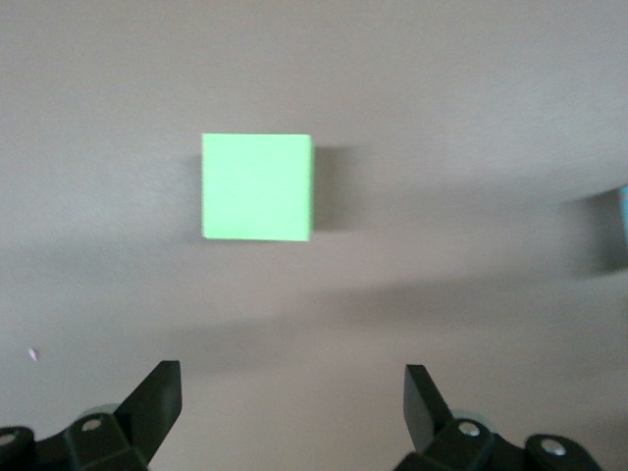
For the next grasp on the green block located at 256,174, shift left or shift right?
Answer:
Left.
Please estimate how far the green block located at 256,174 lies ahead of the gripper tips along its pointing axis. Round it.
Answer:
6 centimetres.
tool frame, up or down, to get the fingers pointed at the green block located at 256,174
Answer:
Up.
